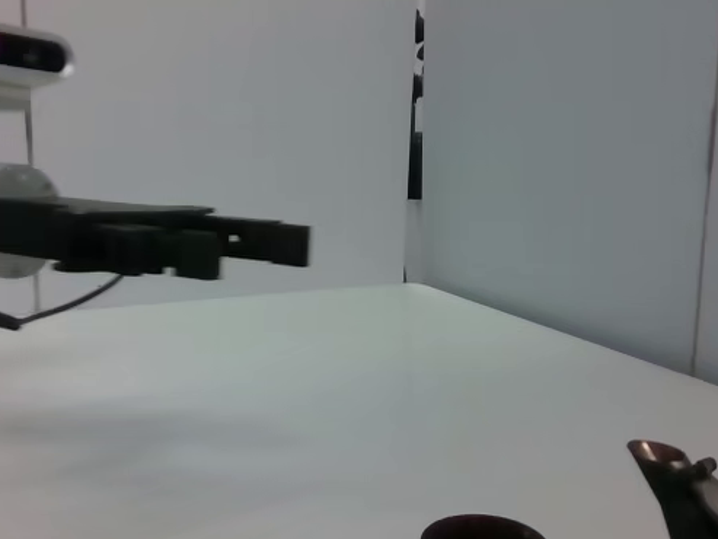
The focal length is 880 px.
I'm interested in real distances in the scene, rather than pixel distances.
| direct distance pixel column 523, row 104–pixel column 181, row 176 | 13.2 in |
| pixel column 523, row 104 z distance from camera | 32.9 in |
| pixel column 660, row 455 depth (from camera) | 11.1 in |
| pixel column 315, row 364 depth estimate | 26.8 in |
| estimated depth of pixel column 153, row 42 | 32.1 in |
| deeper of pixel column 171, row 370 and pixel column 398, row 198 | pixel column 398, row 198 |
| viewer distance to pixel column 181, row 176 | 33.7 in |
